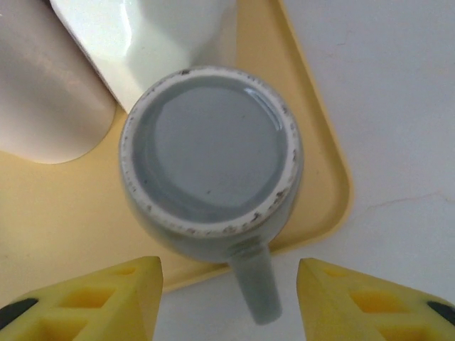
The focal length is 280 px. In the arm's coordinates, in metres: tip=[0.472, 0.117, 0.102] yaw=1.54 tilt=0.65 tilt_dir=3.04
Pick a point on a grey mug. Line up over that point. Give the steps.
Grey mug: at (210, 163)
Spot straight below the gripper: (230, 270)
Offset right in the picture ≈ -0.008 m
Offset up in the picture ≈ 0.033 m
Picture right, in the arm's axes = (cos(yaw), sin(yaw)) = (cos(1.54), sin(1.54)) = (0.031, 1.000)
Picture up, in the arm's axes = (-sin(yaw), cos(yaw)) = (-1.000, 0.031)
Move = offset right × picture right + offset up × picture up = -0.008 × (0.031, 1.000) + 0.033 × (-1.000, 0.031) = (-0.033, -0.007) m
Target = tip + move = (0.472, 0.117) + (-0.033, -0.007) = (0.439, 0.110) m
Length of the move = √((-0.033)² + (-0.007)²) = 0.034 m
Lined up before moving (within 0.02 m)? 0.034 ≥ 0.02, so no
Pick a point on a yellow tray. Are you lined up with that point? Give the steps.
Yellow tray: at (64, 220)
Spot straight below the gripper: (230, 270)
Offset right in the picture ≈ -0.100 m
Offset up in the picture ≈ 0.016 m
Picture right, in the arm's axes = (cos(yaw), sin(yaw)) = (cos(1.54), sin(1.54)) = (0.031, 1.000)
Picture up, in the arm's axes = (-sin(yaw), cos(yaw)) = (-1.000, 0.031)
Move = offset right × picture right + offset up × picture up = -0.100 × (0.031, 1.000) + 0.016 × (-1.000, 0.031) = (-0.019, -0.100) m
Target = tip + move = (0.472, 0.117) + (-0.019, -0.100) = (0.453, 0.017) m
Length of the move = √((-0.019)² + (-0.100)²) = 0.102 m
Lined up (within 0.02 m)? 0.102 ≥ 0.02, so no
